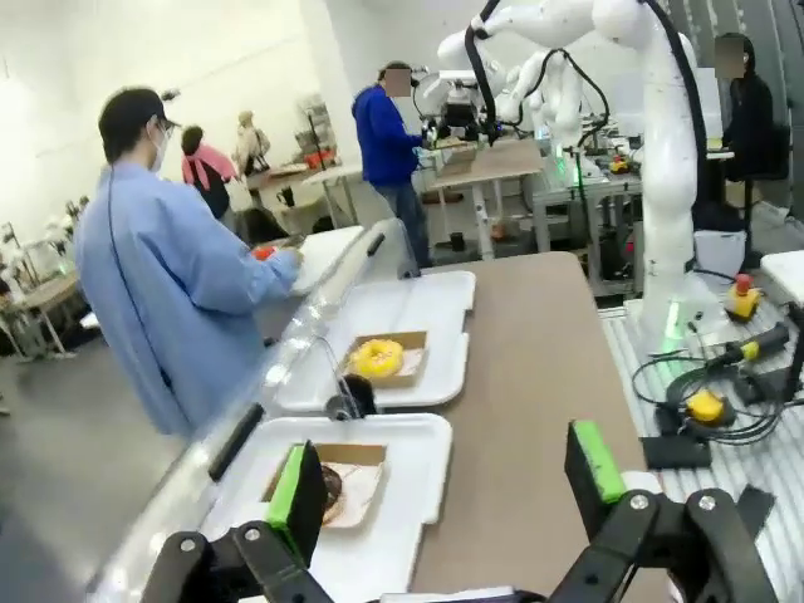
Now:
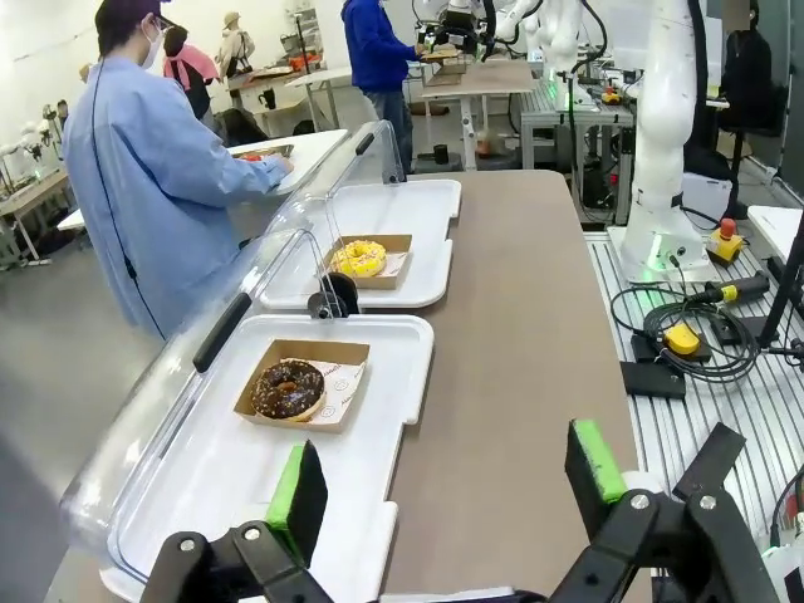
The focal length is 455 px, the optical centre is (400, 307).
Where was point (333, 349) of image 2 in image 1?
[351, 451]
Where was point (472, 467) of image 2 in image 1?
[494, 562]
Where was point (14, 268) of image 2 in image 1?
[40, 359]
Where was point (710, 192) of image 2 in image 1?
[725, 247]
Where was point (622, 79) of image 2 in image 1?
[628, 146]
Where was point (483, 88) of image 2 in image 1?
[492, 173]
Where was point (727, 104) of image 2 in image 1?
[732, 154]
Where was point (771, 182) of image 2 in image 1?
[785, 224]
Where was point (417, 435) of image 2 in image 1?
[437, 534]
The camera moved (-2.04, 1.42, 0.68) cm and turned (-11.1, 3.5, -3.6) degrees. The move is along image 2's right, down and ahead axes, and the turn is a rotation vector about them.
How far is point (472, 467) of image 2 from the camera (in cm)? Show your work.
Same point in image 1: (494, 562)
Lens distortion: too large to triangulate
Depth by eye ≈ 45.4 cm
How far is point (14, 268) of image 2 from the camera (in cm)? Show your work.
Same point in image 1: (40, 359)
Lens distortion: too large to triangulate
Depth by eye ≈ 346.4 cm
